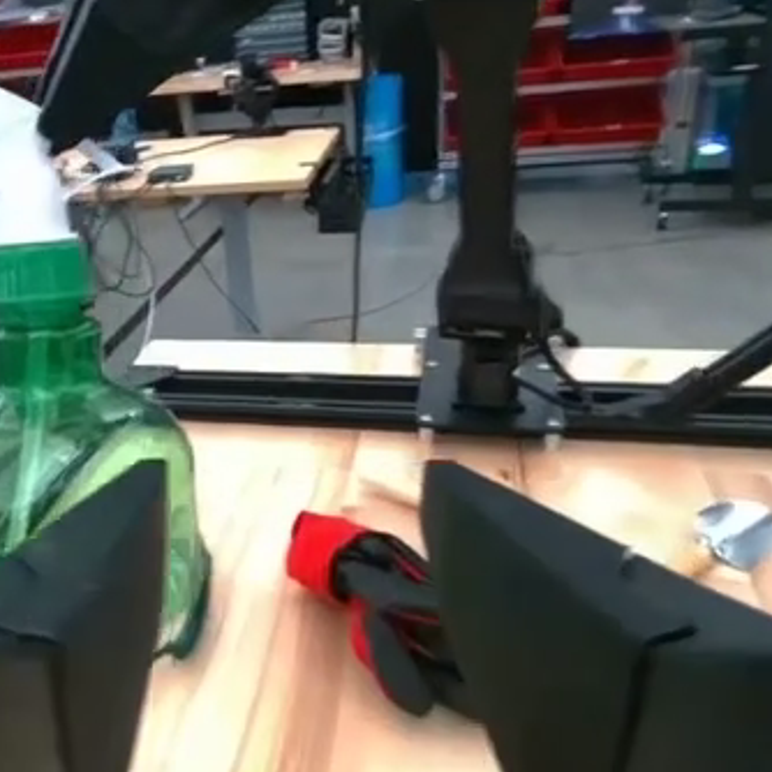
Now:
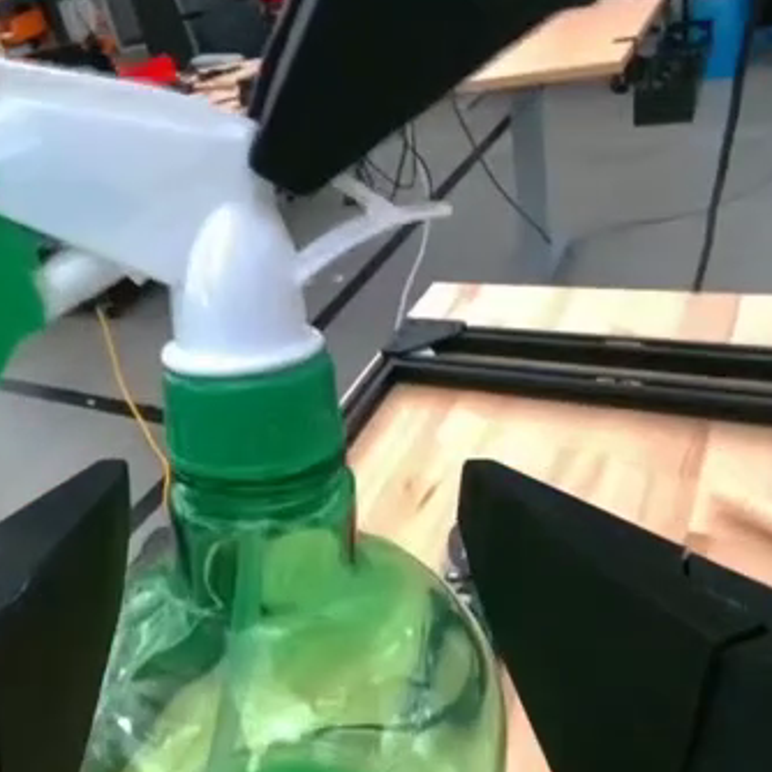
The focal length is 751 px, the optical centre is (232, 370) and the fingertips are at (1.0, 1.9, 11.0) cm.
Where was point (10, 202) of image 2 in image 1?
out of view
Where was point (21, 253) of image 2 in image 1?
out of view
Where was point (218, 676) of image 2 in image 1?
[19, 429]
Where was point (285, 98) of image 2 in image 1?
[58, 93]
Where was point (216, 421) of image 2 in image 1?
[17, 271]
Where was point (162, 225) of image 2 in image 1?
out of view
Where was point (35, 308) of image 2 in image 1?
out of view
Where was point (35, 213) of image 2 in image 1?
out of view
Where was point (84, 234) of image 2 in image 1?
out of view
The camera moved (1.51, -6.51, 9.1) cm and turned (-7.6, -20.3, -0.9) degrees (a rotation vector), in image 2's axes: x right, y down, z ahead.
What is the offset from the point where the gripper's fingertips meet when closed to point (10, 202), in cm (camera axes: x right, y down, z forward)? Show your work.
Match in image 1: out of view, so can't triangulate
Estimated depth ≈ 10.8 cm
Right of the camera = (x − centre x) × depth / focal length = (10 − 232) × 10.8 / 751 = -3.2 cm
Down from the camera = (y − centre y) × depth / focal length = (202 − 370) × 10.8 / 751 = -2.4 cm
Offset = (right, down, depth) − fingertips = (-3.2, -2.4, 10.8) − (1.0, 1.9, 11.0) = (-4.2, -4.3, -0.2) cm
Is that point where the fingertips would close? no
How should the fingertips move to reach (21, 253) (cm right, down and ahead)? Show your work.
Match in image 1: out of view, so can't triangulate
Estimated depth ≈ 11.5 cm
Right of the camera = (x − centre x) × depth / focal length = (21 − 232) × 11.5 / 751 = -3.2 cm
Down from the camera = (y − centre y) × depth / focal length = (253 − 370) × 11.5 / 751 = -1.8 cm
Offset = (right, down, depth) − fingertips = (-3.2, -1.8, 11.5) − (1.0, 1.9, 11.0) = (-4.2, -3.7, 0.5) cm
Is that point where the fingertips would close? no
